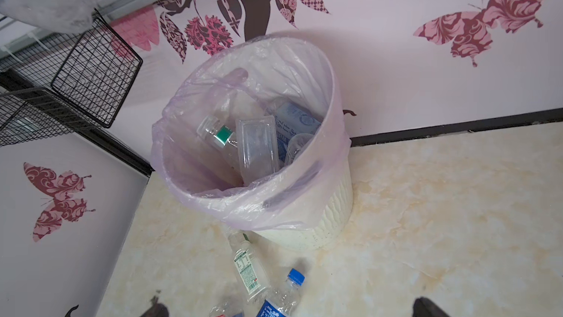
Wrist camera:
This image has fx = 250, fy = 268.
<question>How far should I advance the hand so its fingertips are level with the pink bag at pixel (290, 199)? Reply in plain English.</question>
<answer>Moving straight along its axis, the tool tip reaches the level of the pink bag at pixel (290, 199) after 18.2 cm.</answer>
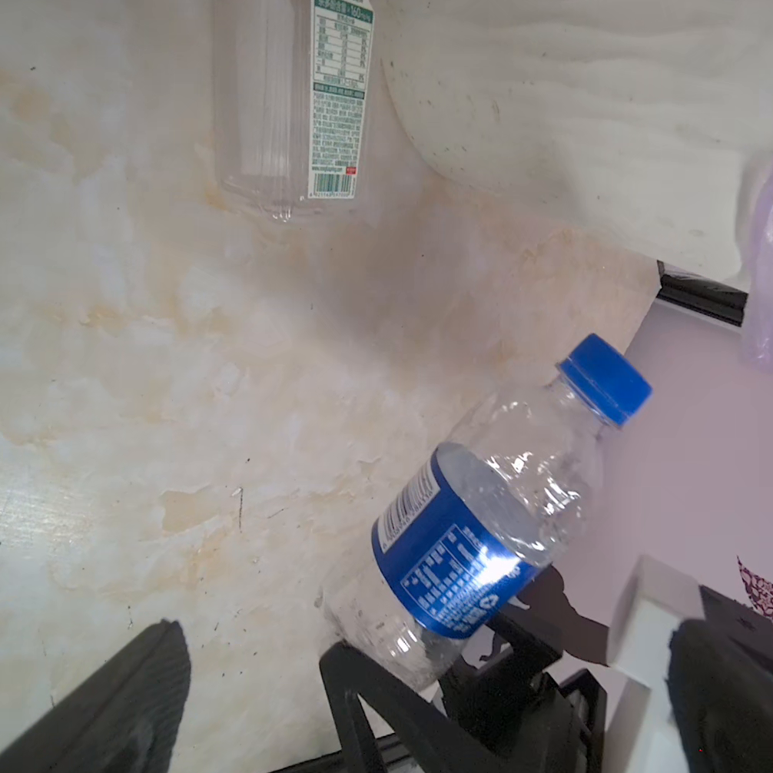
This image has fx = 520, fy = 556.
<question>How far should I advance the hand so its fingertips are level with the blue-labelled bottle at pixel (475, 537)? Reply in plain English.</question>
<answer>Moving straight along its axis, the tool tip reaches the level of the blue-labelled bottle at pixel (475, 537) after 6.5 cm.</answer>
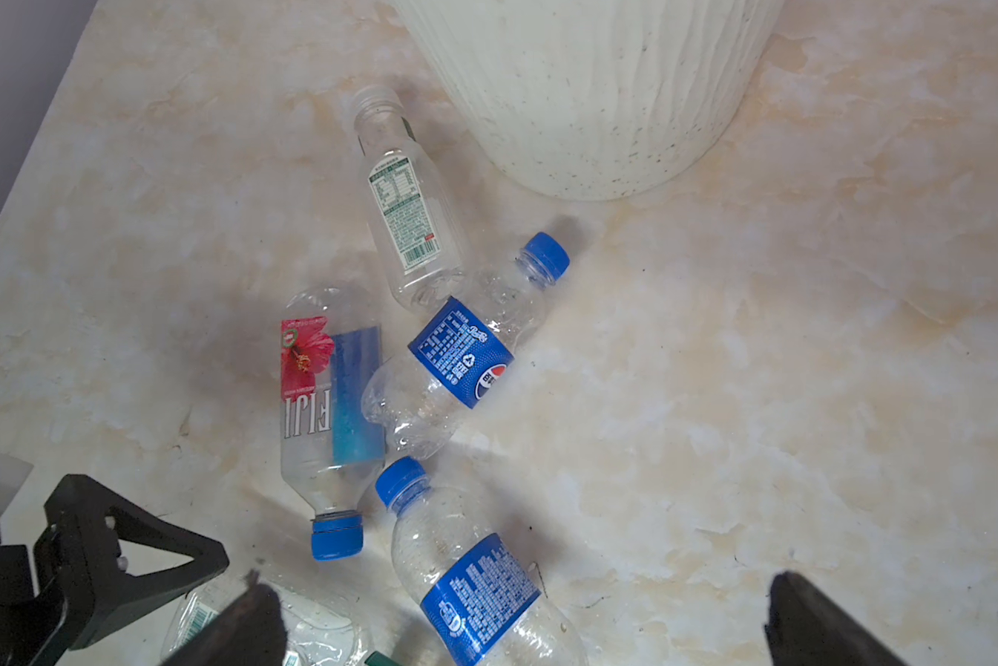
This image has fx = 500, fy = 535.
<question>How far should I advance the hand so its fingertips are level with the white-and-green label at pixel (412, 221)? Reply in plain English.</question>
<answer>Moving straight along its axis, the tool tip reaches the level of the white-and-green label at pixel (412, 221) after 25.3 cm.</answer>
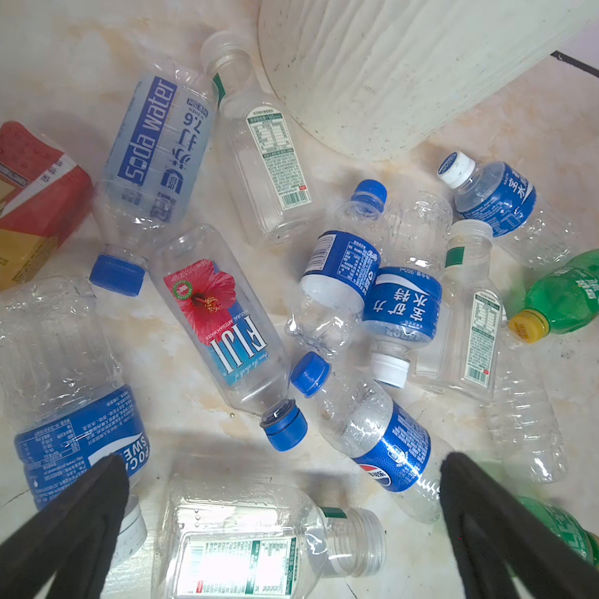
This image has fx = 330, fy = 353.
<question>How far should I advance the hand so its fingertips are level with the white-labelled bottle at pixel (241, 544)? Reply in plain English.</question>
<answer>Moving straight along its axis, the tool tip reaches the level of the white-labelled bottle at pixel (241, 544) after 5.4 cm.</answer>
